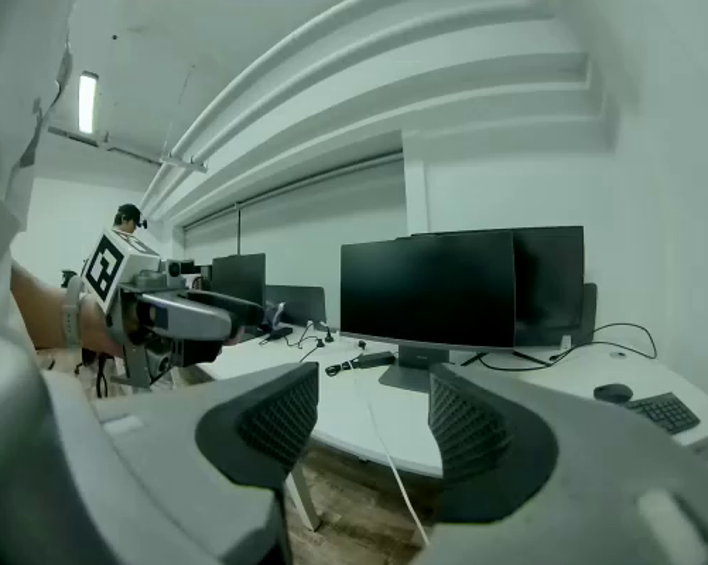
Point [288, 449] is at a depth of 7.5 centimetres.
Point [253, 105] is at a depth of 96.7 centimetres.
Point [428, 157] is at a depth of 88.7 centimetres.
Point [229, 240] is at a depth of 210.2 centimetres.
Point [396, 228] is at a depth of 119.3 centimetres.
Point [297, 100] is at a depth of 111.4 centimetres.
